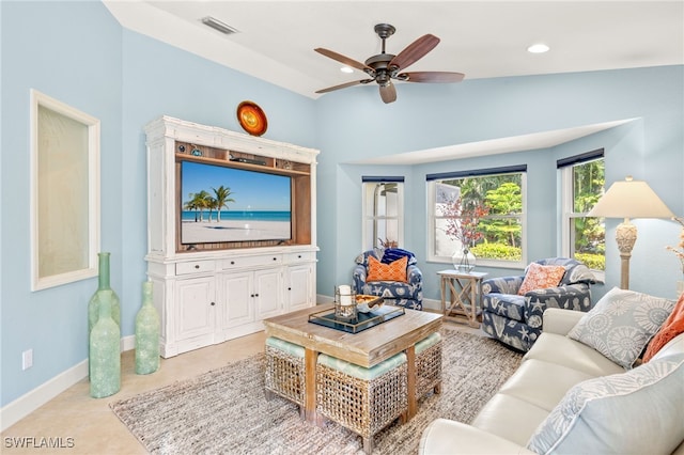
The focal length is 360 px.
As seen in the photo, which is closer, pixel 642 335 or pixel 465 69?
pixel 642 335

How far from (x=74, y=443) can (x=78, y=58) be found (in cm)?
279

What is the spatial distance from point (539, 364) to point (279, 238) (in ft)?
11.0

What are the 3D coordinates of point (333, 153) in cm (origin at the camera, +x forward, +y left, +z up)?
(546, 12, 111)

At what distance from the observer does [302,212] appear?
4926 millimetres

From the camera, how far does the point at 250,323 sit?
408 centimetres

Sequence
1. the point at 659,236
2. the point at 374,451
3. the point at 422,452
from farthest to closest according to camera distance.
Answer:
the point at 659,236 → the point at 374,451 → the point at 422,452

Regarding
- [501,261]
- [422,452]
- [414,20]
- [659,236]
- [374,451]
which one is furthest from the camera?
[501,261]

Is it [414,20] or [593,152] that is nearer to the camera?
[414,20]

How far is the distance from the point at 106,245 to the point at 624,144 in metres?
4.82

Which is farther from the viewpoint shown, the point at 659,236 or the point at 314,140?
the point at 314,140

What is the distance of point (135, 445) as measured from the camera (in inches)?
80.4

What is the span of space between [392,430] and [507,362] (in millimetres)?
1534

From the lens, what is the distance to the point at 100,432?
219 cm

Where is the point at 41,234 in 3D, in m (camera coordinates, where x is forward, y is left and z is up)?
(2.62, 2.16, -0.05)

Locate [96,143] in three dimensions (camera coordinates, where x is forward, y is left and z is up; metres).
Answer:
(3.15, 2.12, 0.73)

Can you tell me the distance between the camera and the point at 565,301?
10.5 ft

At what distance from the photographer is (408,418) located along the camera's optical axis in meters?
2.26

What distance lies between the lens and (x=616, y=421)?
35.6 inches

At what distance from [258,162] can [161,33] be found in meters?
1.58

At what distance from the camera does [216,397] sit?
8.48 feet

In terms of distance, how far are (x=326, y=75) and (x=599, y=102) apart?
9.23 feet

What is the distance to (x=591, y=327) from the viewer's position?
2.27 m
